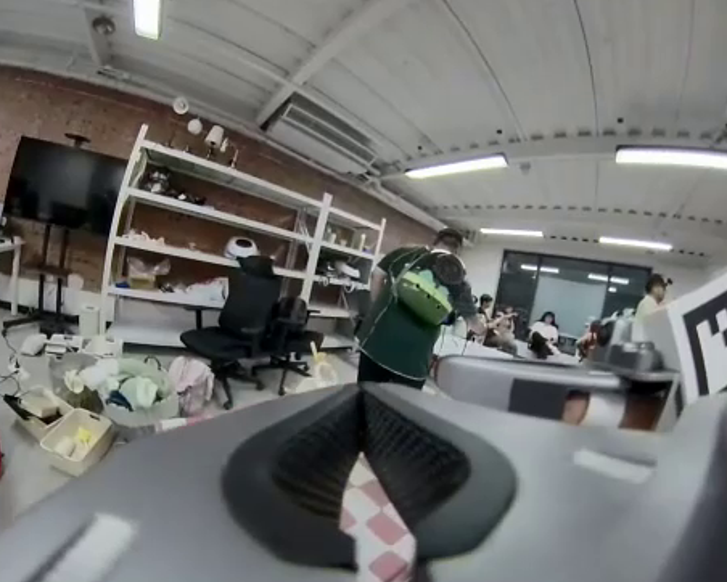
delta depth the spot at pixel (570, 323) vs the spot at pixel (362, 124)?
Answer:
around 7.4 feet
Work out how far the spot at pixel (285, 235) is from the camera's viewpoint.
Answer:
around 8.0 feet
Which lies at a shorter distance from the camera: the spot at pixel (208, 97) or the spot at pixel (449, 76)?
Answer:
the spot at pixel (449, 76)
